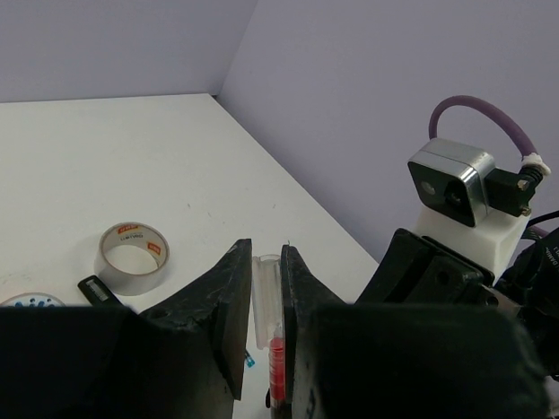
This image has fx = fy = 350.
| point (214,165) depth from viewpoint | 0.70 metres |
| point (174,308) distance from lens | 0.08 metres |
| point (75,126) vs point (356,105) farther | point (356,105) |
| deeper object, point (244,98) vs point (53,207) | point (244,98) |
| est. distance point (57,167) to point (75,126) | 0.11 metres |
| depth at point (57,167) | 0.52 metres |
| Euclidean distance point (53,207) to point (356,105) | 0.56 metres |
